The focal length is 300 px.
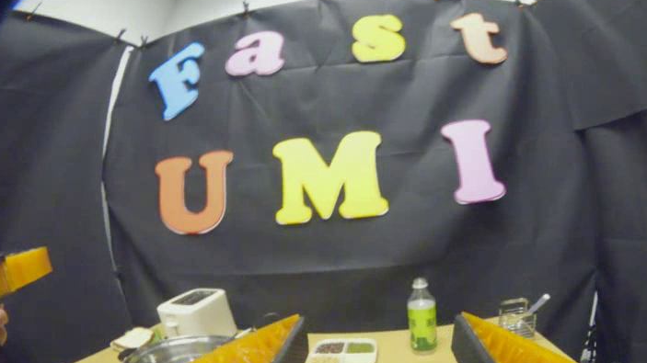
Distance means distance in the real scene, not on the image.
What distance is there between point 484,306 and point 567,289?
1.090 feet

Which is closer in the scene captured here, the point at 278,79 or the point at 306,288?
the point at 306,288

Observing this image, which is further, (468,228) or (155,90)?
(155,90)

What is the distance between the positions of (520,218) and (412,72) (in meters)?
0.703

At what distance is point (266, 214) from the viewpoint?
0.969 m

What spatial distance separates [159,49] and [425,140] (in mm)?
1340

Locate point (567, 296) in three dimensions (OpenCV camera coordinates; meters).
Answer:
(0.839, 0.447, 0.697)

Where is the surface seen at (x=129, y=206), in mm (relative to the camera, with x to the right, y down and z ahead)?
(-800, 87, 1010)

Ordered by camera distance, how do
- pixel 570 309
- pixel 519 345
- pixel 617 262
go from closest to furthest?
pixel 519 345 → pixel 617 262 → pixel 570 309

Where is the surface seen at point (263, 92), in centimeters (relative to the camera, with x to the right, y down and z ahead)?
(-23.5, -38.1, 106.1)

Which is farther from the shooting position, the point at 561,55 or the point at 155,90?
the point at 155,90

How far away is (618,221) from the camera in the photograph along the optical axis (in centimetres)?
56.3

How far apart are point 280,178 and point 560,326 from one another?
3.903 ft

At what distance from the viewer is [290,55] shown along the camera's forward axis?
1.090m

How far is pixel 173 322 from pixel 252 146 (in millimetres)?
690

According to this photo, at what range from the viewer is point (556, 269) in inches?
28.78

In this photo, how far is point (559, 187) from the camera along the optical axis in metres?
0.776

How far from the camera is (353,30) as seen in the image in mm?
1070

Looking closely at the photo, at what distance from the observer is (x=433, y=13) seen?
40.43 inches

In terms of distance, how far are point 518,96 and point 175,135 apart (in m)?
1.283

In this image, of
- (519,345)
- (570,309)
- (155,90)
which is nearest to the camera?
(519,345)

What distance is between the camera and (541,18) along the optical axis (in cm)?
86.1

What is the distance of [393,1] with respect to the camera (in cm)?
107.3
